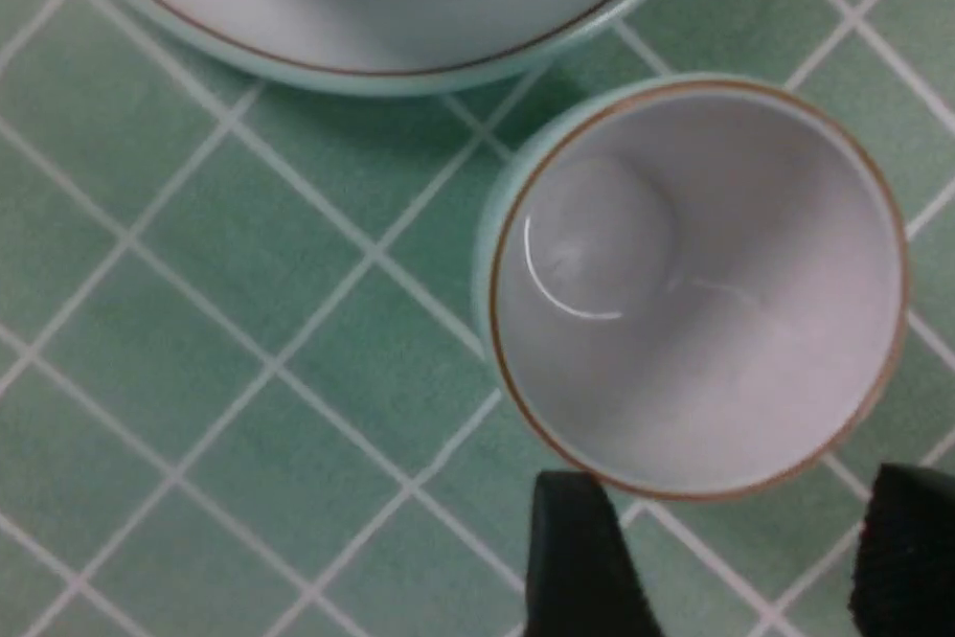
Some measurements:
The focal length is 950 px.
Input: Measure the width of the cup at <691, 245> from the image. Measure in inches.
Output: 2.9 inches
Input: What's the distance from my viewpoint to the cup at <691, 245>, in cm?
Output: 23.7 centimeters
